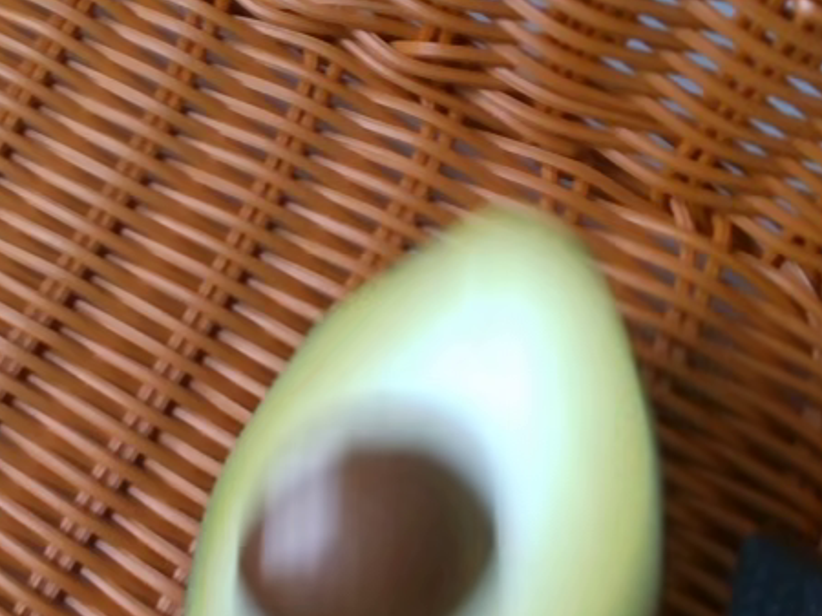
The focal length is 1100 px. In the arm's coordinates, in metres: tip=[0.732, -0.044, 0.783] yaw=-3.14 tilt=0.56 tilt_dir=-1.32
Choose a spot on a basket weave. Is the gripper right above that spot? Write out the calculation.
Basket weave: at (46, 174)
Spot straight below the gripper: (346, 535)
Error right in the picture: about -0.054 m
Error up in the picture: about 0.063 m
Picture right, in the arm's axes = (cos(yaw), sin(yaw)) = (cos(-3.14), sin(-3.14)) = (-1.000, -0.002)
Picture up, in the arm's axes = (-sin(yaw), cos(yaw)) = (0.002, -1.000)
Move = error right * picture right + error up * picture up = -0.054 * (-1.000, -0.002) + 0.063 * (0.002, -1.000) = (0.054, -0.063) m
Target = tip + move = (0.732, -0.044) + (0.054, -0.063) = (0.786, -0.107) m
Distance to move = sqrt(0.054^2 + (-0.063)^2) = 0.083 m
Lined up (within 0.02 m)? 0.083 >= 0.02, so no
